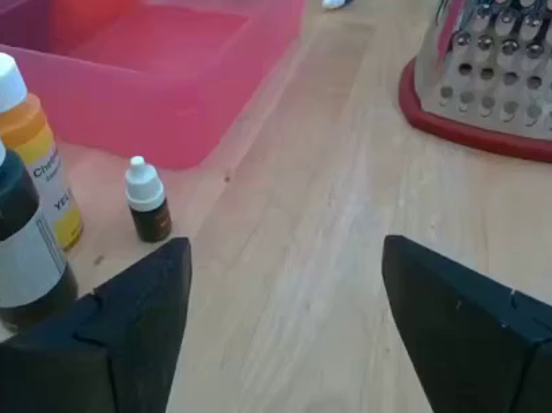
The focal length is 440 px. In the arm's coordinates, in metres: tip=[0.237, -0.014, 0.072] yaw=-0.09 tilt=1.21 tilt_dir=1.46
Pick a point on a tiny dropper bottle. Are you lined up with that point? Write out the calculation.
Tiny dropper bottle: pixel (144, 202)
Going straight down, the gripper lands at: (261, 396)
Gap right in the image ≈ -0.054 m
Gap up in the image ≈ 0.077 m
Image right, in the arm's axes = (cos(yaw), sin(yaw)) = (cos(-0.09), sin(-0.09)) = (0.996, -0.090)
Image up, in the arm's axes = (-sin(yaw), cos(yaw)) = (0.090, 0.996)
Move = gap right × image right + gap up × image up = -0.054 × (0.996, -0.090) + 0.077 × (0.090, 0.996) = (-0.047, 0.082) m
New position = tip + move = (0.237, -0.014) + (-0.047, 0.082) = (0.190, 0.068) m
Length of the move = √((-0.047)² + 0.082²) = 0.095 m
Lined up (within 0.02 m)? 0.095 ≥ 0.02, so no
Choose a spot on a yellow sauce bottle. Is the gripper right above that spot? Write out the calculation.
Yellow sauce bottle: pixel (14, 131)
Going straight down, the gripper lands at: (261, 396)
Gap right in the image ≈ -0.100 m
Gap up in the image ≈ 0.070 m
Image right, in the arm's axes = (cos(yaw), sin(yaw)) = (cos(-0.09), sin(-0.09)) = (0.996, -0.090)
Image up, in the arm's axes = (-sin(yaw), cos(yaw)) = (0.090, 0.996)
Move = gap right × image right + gap up × image up = -0.100 × (0.996, -0.090) + 0.070 × (0.090, 0.996) = (-0.093, 0.079) m
New position = tip + move = (0.237, -0.014) + (-0.093, 0.079) = (0.144, 0.065) m
Length of the move = √((-0.093)² + 0.079²) = 0.122 m
Lined up (within 0.02 m)? 0.122 ≥ 0.02, so no
